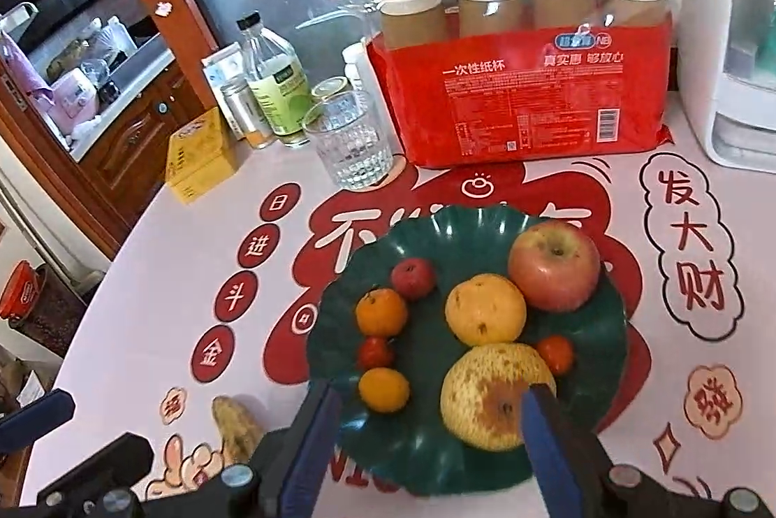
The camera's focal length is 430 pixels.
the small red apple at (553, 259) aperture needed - 6.2 centimetres
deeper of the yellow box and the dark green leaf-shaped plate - The yellow box
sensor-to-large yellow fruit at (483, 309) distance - 27.8 centimetres
